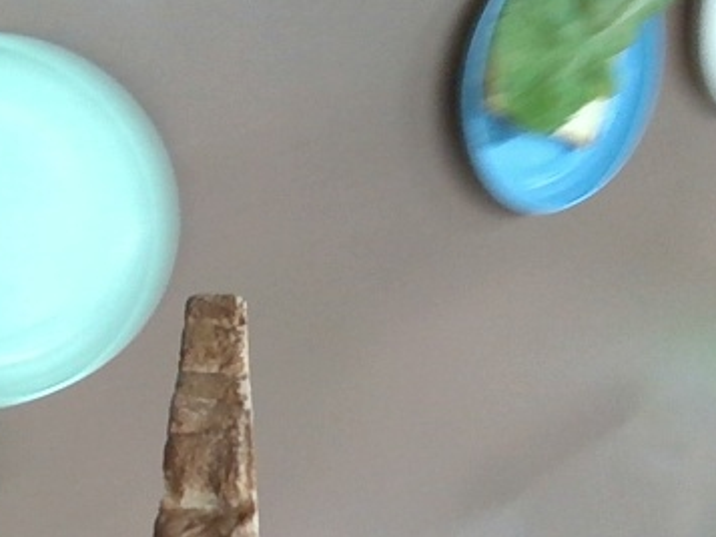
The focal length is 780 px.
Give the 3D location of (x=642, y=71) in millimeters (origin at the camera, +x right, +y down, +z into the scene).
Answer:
(229, -158, 684)

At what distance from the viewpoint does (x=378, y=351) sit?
61.2 centimetres

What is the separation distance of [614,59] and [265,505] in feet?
1.429

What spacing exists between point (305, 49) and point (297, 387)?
23.6 cm

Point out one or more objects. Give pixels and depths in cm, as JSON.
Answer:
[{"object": "blue plate", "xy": [560, 149], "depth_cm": 66.3}, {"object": "bread slice", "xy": [207, 531], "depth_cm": 13.1}]

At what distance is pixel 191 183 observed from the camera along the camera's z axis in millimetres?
488

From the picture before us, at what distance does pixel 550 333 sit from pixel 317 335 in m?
0.255

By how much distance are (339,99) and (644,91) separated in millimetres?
290

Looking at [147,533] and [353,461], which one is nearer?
[147,533]

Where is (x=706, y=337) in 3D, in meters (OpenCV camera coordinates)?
(0.374, 0.078, 0.883)

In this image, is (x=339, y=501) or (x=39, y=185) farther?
(x=339, y=501)

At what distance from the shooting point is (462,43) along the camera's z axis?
1.934 ft

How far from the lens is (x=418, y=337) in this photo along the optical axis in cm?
63.3

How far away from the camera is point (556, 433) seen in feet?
2.532

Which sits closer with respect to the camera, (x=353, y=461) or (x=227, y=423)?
(x=227, y=423)

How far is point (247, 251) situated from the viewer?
1.715 feet

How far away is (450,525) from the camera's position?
715 mm

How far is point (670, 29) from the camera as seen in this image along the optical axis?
2.359 feet
